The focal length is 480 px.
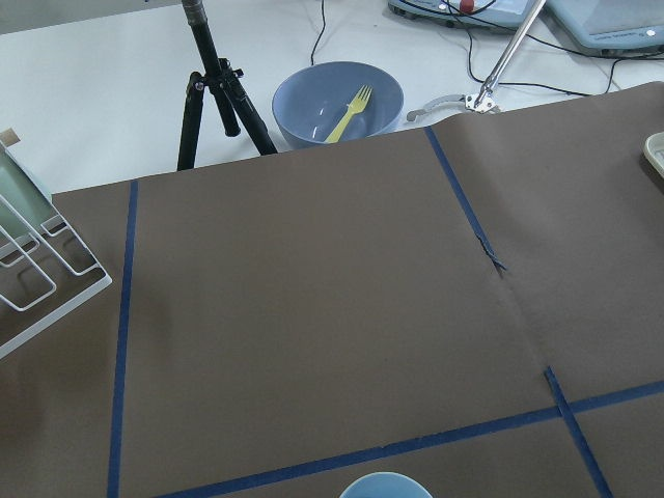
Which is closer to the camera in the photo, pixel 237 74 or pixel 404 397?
pixel 404 397

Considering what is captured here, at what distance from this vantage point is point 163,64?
96.3cm

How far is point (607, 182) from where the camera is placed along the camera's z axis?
0.58 meters

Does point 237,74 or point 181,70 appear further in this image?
point 181,70

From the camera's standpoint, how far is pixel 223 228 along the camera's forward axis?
57.1 centimetres

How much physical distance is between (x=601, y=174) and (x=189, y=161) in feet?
1.76

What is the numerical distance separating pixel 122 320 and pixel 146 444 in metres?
0.14

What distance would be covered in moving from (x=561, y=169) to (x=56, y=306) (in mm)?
605

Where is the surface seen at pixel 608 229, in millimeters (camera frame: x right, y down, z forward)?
(307, -24, 537)

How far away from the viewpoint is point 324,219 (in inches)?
22.45

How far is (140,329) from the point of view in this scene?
1.633ft

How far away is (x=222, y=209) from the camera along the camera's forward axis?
1.930ft

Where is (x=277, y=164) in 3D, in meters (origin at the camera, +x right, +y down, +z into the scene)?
(-0.072, -0.114, 0.628)

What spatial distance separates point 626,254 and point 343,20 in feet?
2.50

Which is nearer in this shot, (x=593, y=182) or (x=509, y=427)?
(x=509, y=427)

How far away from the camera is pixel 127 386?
0.46 m

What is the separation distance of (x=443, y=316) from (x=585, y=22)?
0.75 meters

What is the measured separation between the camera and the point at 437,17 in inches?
37.91

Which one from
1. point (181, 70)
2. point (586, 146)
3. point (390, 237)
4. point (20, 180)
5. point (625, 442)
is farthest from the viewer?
point (181, 70)

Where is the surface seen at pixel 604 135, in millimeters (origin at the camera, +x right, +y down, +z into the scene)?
(352, -151, 624)

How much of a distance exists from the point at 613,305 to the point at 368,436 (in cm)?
27.8

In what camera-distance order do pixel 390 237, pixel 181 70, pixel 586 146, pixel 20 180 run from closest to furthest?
pixel 20 180 < pixel 390 237 < pixel 586 146 < pixel 181 70

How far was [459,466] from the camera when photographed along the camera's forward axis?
1.323ft
